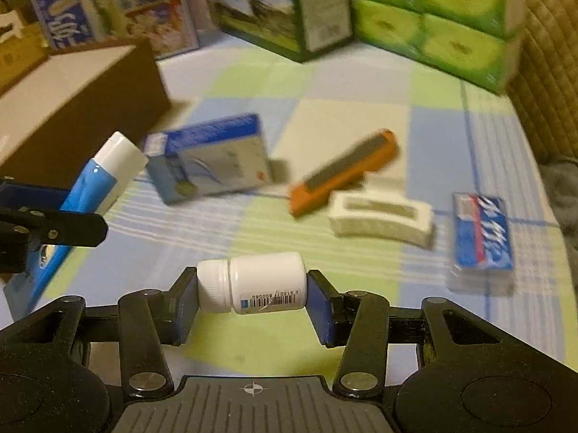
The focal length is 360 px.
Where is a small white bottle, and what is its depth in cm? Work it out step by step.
Pixel: (268, 282)
Endpoints: (249, 255), (254, 313)
Apparent size = sqrt((254 - 249)^2 + (313 - 255)^2) = 58 px
Physical size: about 2.2 cm
Depth = focal length * physical size / apparent size = 360 * 2.2 / 58 = 13.7 cm
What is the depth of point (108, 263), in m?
0.33
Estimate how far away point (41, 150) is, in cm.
32.2
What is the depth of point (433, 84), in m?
0.44
